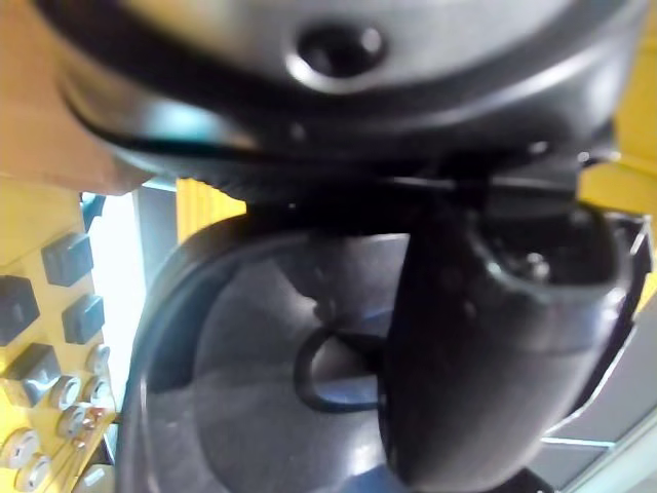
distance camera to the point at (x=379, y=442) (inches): 3.6
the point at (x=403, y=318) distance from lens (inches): 2.6
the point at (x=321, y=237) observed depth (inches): 2.8
